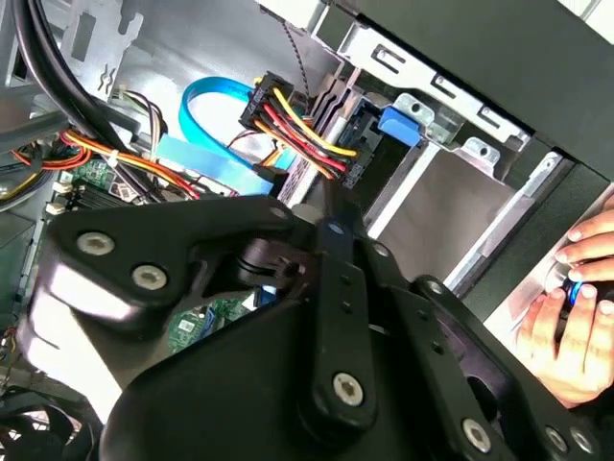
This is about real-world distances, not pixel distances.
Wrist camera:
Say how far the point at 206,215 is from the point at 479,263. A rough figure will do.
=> Looks like 0.13 m.
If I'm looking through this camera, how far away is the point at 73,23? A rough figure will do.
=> 0.21 m, roughly.
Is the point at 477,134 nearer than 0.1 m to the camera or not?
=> no
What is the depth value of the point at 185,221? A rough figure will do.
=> That's 0.09 m.
